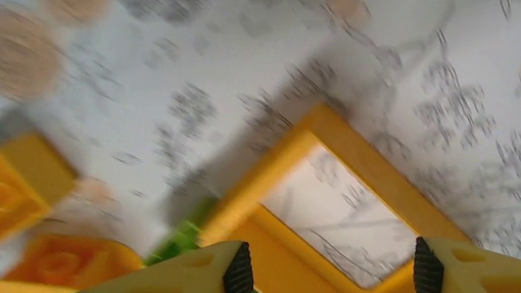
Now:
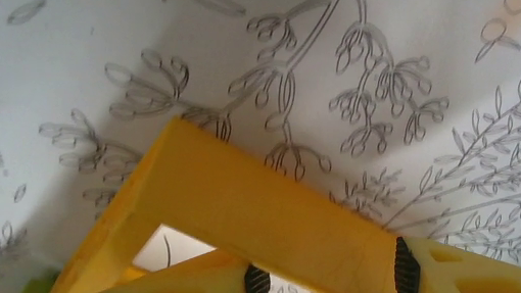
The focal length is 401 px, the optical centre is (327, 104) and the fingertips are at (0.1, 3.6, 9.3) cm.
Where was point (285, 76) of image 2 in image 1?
[390, 87]
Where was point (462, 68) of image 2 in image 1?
[505, 99]
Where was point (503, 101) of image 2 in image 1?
out of view
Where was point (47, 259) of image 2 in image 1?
[213, 189]
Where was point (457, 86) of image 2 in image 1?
[501, 111]
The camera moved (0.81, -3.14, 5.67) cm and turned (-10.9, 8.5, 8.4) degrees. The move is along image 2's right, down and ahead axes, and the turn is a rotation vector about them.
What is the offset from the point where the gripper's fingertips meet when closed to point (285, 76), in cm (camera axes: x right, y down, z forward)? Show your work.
Same point in image 1: (390, 87)
Lens distortion: small
Without the rotation = (390, 87) rotated by (10.9, -8.5, -8.4) degrees = (322, 5)
Shift in y = 5 − 76 = -71 px
Pixels from centre = 5 − 104 = -99 px
Depth = (focal length × move down − pixels from centre × move ahead) ÷ shift = (401 × (-3.14) − (-99) × 5.67) ÷ (-71) = (-1259.14 − (-561.33)) ÷ (-71) = -697.81 ÷ (-71) = 9.8 cm
Right of the camera = (x − centre x) × depth ÷ focal length = (285 − 327) × 9.8 ÷ 401 = -1.0 cm
Down from the camera = (y − centre y) × depth ÷ focal length = (76 − 104) × 9.8 ÷ 401 = -0.7 cm
Offset = (right, down, depth) − fingertips = (-1.0, -0.7, 9.8) − (0.1, 3.6, 9.3) = (-1.1, -4.3, 0.5) cm
Between the fingers? no
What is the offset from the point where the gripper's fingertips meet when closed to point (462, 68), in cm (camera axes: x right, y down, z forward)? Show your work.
Same point in image 1: (505, 99)
Lens distortion: small
Without the rotation = (505, 99) rotated by (10.9, -8.5, -8.4) degrees = (433, 3)
Shift in y = 3 − 68 = -65 px
Pixels from centre = 3 − 104 = -101 px
Depth = (focal length × move down − pixels from centre × move ahead) ÷ shift = (401 × (-3.14) − (-101) × 5.67) ÷ (-65) = (-1259.14 − (-572.67)) ÷ (-65) = -686.47 ÷ (-65) = 10.6 cm
Right of the camera = (x − centre x) × depth ÷ focal length = (462 − 327) × 10.6 ÷ 401 = 3.6 cm
Down from the camera = (y − centre y) × depth ÷ focal length = (68 − 104) × 10.6 ÷ 401 = -1.0 cm
Offset = (right, down, depth) − fingertips = (3.6, -1.0, 10.6) − (0.1, 3.6, 9.3) = (3.5, -4.6, 1.3) cm
Between the fingers? no
